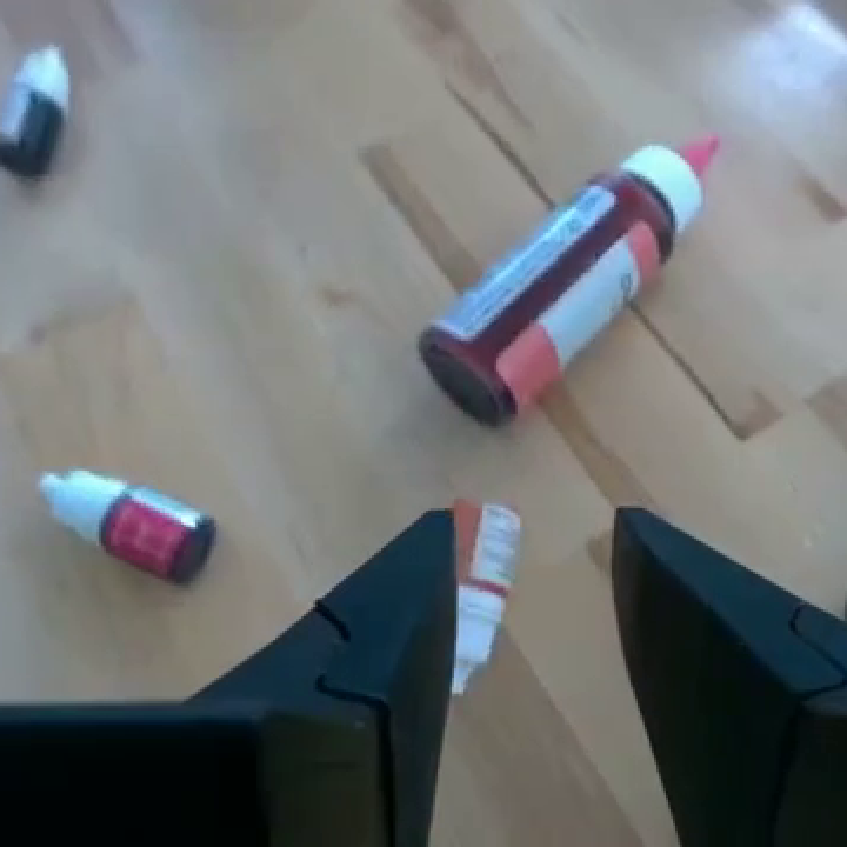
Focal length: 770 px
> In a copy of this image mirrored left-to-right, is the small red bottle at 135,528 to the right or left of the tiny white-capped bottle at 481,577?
Right.
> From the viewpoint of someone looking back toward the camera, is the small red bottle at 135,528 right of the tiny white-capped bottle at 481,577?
Yes.
